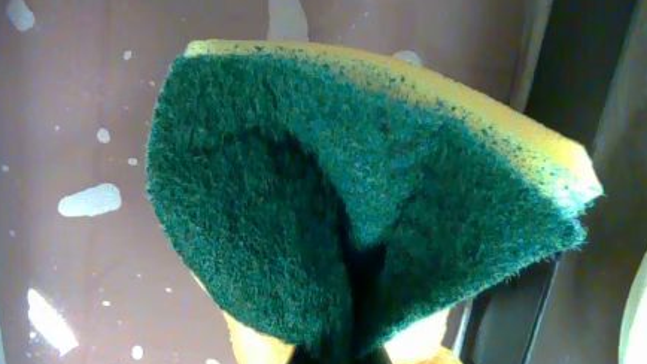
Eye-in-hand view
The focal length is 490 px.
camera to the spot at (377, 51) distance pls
145 mm

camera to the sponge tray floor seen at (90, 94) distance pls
157 mm

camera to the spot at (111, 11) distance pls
150 mm

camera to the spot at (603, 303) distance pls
159 mm

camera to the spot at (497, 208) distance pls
74 mm

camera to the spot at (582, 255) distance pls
154 mm

